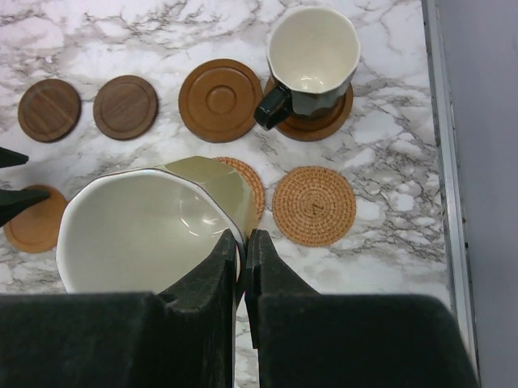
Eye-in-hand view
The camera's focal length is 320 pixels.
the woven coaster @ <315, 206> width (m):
0.10
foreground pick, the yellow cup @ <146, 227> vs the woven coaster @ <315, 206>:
yellow cup
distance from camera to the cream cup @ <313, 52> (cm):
33
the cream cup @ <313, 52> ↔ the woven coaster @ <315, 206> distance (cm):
17
